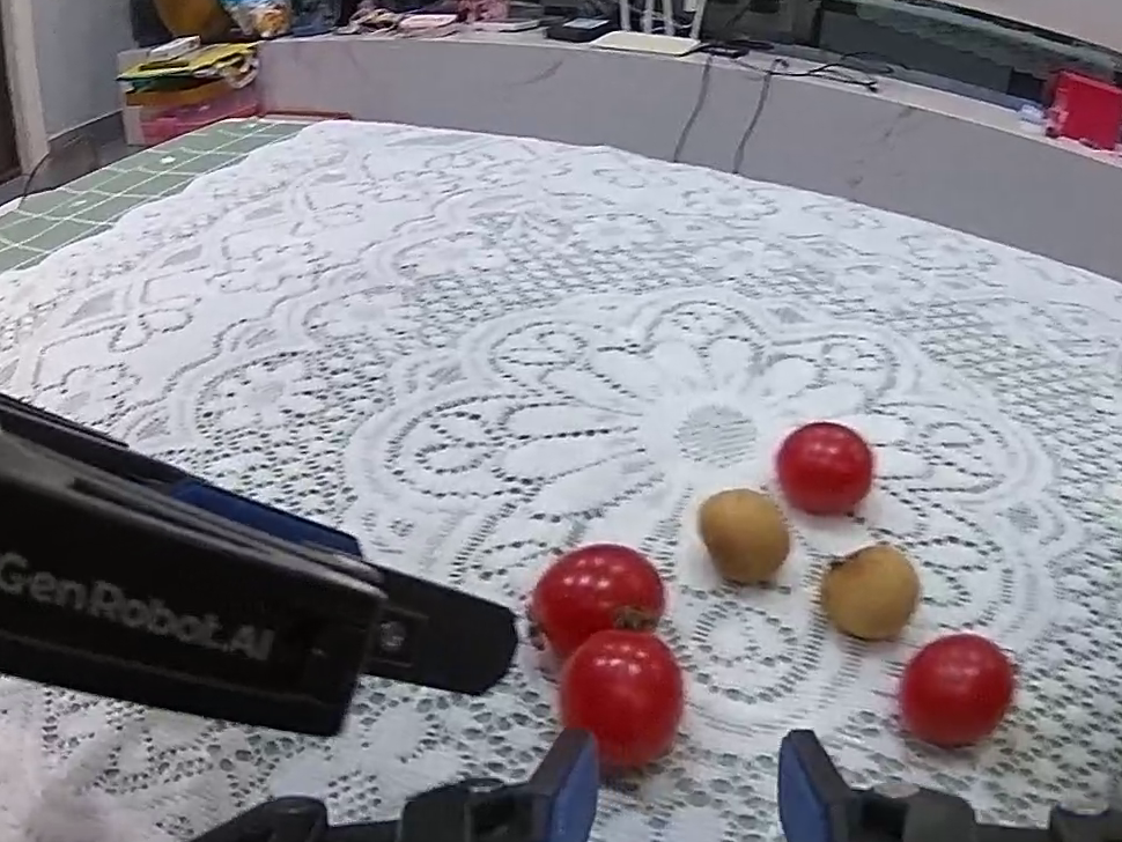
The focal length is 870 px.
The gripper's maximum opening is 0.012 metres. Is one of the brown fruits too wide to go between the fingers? yes
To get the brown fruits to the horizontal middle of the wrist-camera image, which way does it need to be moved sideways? left
